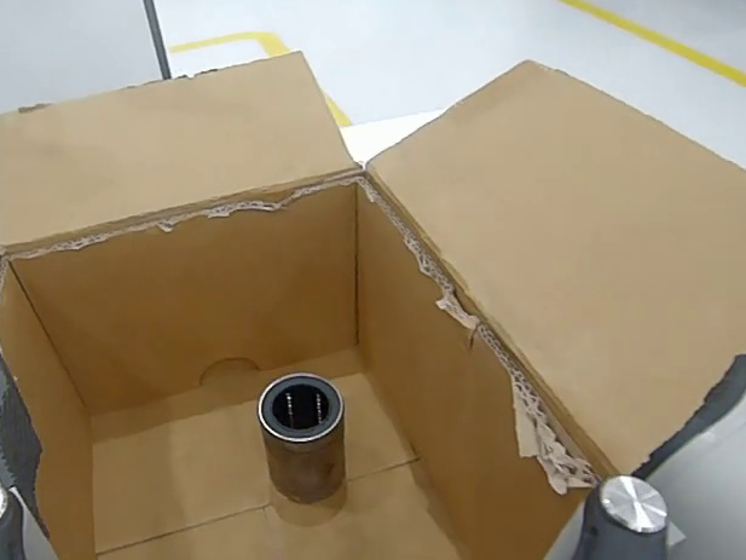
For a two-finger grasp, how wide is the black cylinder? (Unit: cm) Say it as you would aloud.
five centimetres
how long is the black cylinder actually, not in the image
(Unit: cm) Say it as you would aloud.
eight centimetres
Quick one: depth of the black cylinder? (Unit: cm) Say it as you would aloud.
thirty-four centimetres
